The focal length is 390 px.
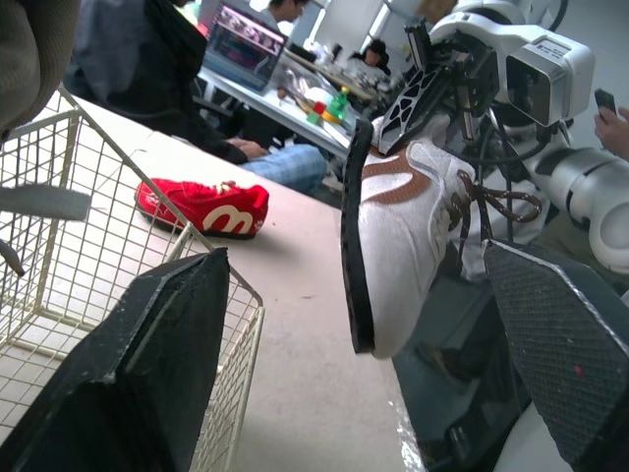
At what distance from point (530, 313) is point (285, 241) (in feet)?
1.612

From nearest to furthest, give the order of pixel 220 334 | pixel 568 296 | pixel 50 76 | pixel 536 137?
pixel 568 296 → pixel 220 334 → pixel 50 76 → pixel 536 137

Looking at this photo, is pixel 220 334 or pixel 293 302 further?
pixel 293 302

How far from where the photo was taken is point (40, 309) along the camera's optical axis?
281mm

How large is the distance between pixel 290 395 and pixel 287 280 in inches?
6.58

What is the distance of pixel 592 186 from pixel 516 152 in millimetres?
63

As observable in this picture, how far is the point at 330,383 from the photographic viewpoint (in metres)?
0.380

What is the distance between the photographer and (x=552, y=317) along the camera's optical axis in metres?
0.072

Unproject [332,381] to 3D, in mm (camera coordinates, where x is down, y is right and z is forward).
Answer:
(152, 16, 384)

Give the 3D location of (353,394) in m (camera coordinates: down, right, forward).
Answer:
(0.166, 0.036, 0.382)

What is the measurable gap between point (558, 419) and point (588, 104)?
9.01 inches

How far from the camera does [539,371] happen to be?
0.076 meters

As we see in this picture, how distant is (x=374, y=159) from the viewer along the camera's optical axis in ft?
0.668

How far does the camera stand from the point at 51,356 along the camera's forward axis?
0.265 m

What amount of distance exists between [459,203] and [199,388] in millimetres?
164

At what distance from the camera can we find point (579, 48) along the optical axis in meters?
0.207

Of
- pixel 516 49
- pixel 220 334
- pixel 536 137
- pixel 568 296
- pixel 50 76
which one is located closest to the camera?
pixel 568 296

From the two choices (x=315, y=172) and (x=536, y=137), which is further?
(x=315, y=172)

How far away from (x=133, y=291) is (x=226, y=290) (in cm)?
3.2

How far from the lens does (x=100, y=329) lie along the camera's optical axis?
2.45 inches

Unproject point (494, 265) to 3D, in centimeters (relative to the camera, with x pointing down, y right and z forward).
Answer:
(0.9, 4.4, 9.5)

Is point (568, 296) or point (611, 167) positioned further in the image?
point (611, 167)

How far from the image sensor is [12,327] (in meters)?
0.267
